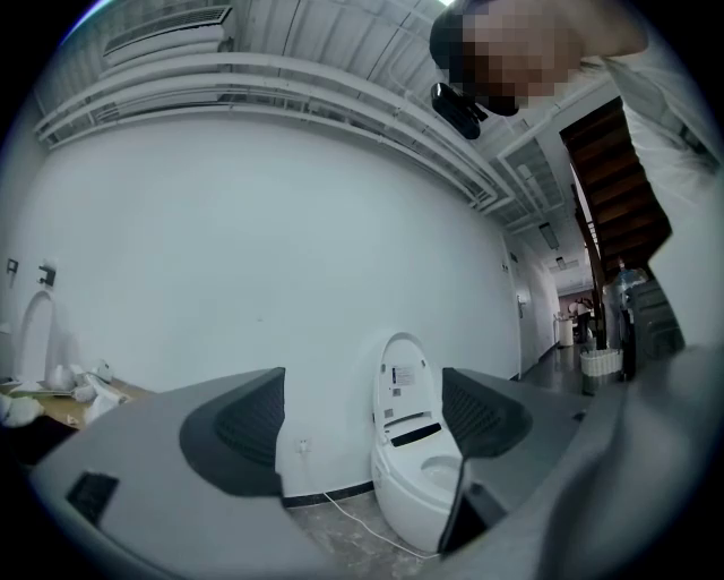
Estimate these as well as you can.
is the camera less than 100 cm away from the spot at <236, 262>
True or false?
true
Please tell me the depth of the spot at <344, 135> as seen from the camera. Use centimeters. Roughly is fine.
115 cm
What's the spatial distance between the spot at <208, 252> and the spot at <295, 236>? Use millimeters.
434 mm
